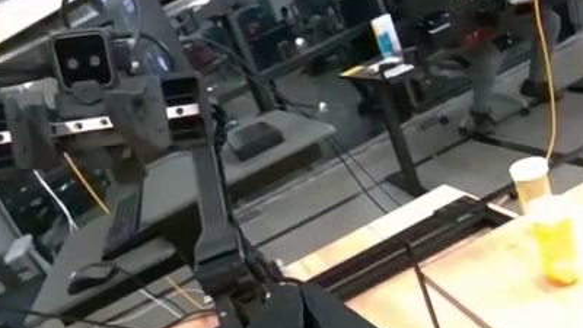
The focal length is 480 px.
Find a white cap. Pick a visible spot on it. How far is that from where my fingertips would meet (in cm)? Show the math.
Where the fingertips would meet: at (306, 302), depth ≈ 10.9 cm
White cap: at (531, 168), depth ≈ 37.7 cm
Ahead = object depth - fingertip depth = 37.7 - 10.9 = 26.8 cm
Right of the fingertips ≈ 20.6 cm
Down from the fingertips ≈ -6.1 cm
Straight-line distance = √(ahead² + right² + down²) = √(26.8² + 20.6² + (-6.1)²) = 34.3 cm
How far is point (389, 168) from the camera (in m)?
3.271
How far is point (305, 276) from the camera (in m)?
0.797
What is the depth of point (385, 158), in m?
3.462
